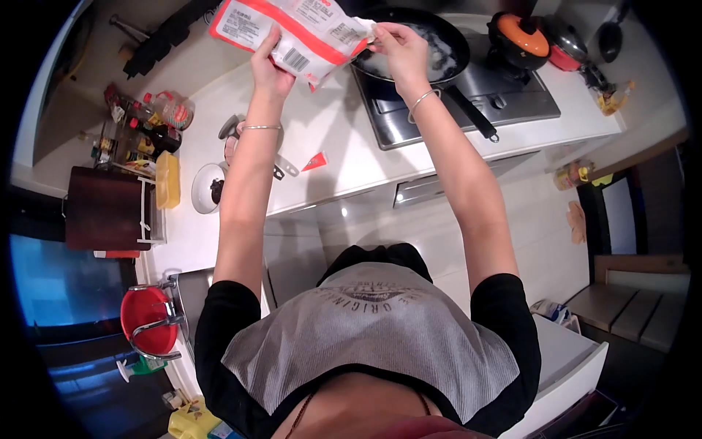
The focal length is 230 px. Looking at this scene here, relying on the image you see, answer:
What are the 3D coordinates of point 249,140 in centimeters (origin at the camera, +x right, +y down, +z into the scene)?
(-15.3, -10.5, 29.4)

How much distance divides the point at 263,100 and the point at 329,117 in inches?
13.44

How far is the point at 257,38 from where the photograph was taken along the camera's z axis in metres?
0.22

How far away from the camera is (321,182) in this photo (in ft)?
1.93

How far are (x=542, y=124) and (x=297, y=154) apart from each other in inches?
30.40

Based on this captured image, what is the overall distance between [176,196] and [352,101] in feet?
2.39

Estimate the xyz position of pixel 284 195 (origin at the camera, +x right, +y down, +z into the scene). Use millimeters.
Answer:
(-190, -45, 598)

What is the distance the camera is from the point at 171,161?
2.144ft

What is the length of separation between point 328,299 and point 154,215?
94.9cm

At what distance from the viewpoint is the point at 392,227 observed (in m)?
1.39

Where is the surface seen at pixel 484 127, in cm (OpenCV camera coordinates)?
(24.9, -16.2, 35.5)

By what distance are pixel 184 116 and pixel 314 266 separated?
1.08 meters

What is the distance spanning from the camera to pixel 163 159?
62.1cm

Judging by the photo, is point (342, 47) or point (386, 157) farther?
point (386, 157)

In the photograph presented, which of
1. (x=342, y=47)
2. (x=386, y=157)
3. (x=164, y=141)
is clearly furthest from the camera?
(x=164, y=141)

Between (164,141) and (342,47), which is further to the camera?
(164,141)

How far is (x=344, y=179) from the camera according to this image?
58.0 centimetres

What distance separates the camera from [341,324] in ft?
0.75

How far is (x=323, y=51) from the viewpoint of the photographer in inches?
9.65

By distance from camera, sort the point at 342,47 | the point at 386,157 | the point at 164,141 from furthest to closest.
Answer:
1. the point at 164,141
2. the point at 386,157
3. the point at 342,47

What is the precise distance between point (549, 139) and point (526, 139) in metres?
0.12

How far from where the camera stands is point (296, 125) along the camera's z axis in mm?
618
